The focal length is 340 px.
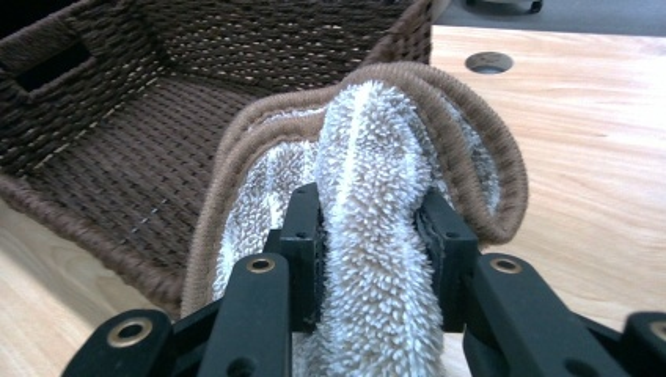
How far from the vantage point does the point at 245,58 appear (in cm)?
39.8

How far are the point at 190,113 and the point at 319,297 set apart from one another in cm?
37.2

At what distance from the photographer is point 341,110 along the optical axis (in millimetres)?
94

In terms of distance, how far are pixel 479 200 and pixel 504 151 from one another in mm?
20

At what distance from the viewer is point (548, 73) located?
0.350 m

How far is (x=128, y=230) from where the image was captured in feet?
0.948

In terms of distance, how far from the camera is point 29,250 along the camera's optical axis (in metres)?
0.304

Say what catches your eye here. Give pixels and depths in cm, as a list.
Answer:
- basket (101,157): 36.7 cm
- folded towel (369,134): 8.9 cm

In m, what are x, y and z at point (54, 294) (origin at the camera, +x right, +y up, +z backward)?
(-0.218, -0.084, -0.266)

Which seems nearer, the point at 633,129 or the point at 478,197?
the point at 478,197

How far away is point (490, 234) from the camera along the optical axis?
10.9 cm

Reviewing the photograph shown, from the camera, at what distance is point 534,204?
245mm

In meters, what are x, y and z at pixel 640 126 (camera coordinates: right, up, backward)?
(0.254, 0.051, -0.280)

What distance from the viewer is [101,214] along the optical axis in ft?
1.008

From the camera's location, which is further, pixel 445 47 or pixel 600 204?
pixel 445 47

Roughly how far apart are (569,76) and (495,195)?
0.311 m

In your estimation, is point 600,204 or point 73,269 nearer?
point 600,204

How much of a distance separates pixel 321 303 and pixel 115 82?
46.0cm
